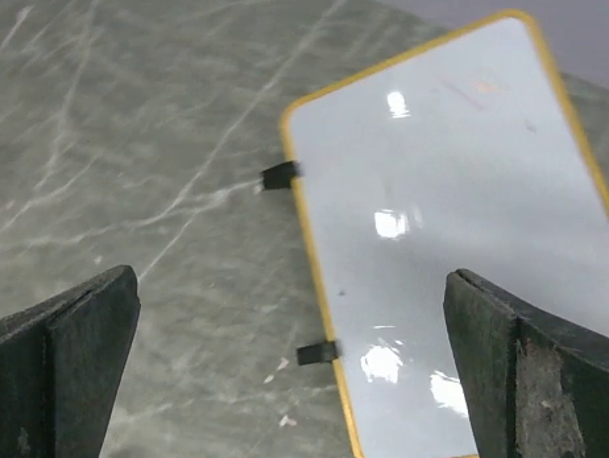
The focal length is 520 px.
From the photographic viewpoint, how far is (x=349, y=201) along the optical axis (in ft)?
1.318

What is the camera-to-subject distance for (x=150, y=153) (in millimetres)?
444

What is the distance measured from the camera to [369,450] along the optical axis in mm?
361

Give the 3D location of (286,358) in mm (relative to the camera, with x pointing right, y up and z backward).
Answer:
(-14, -99, -403)

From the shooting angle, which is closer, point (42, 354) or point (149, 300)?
point (42, 354)

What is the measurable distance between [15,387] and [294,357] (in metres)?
0.329

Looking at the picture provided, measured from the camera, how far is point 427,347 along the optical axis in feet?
1.176

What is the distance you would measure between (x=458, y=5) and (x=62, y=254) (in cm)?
43.9

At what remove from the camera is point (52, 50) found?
0.463 metres

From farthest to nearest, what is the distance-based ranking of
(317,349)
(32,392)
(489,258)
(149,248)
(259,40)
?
(259,40) → (149,248) → (317,349) → (489,258) → (32,392)

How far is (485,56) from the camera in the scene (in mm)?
379

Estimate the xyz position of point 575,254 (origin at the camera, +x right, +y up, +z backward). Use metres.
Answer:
(0.175, -0.016, -0.331)

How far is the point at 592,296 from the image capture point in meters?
0.323

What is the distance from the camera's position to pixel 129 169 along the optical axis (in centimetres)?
43.6

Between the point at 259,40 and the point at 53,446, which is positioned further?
the point at 259,40

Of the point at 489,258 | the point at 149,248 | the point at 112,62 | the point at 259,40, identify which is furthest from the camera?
the point at 259,40

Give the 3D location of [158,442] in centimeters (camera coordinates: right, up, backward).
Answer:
(-10.3, -15.1, -36.9)

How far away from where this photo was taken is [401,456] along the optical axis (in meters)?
0.352

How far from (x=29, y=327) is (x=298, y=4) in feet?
1.638

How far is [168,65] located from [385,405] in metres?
0.349

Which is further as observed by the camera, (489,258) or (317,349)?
(317,349)

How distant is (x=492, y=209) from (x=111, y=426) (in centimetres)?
30.7

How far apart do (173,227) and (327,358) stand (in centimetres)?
16.3
